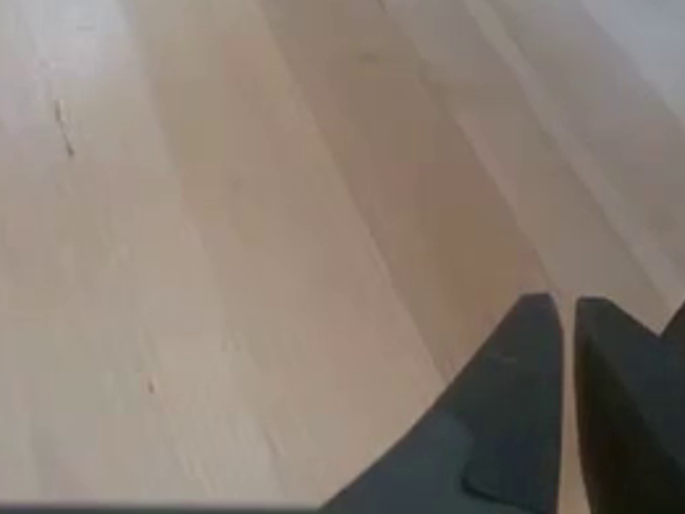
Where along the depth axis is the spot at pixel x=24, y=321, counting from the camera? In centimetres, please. about 21.5 cm
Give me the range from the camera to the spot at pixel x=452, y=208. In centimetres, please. about 26.4 cm
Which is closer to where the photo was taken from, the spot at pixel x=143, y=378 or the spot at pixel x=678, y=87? the spot at pixel x=143, y=378
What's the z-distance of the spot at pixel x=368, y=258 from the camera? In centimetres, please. about 24.5 cm
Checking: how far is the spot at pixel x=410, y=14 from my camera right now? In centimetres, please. about 33.0 cm
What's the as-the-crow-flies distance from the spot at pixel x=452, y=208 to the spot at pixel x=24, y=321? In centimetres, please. about 12.3 cm
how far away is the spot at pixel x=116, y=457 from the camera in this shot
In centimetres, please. about 19.7 cm
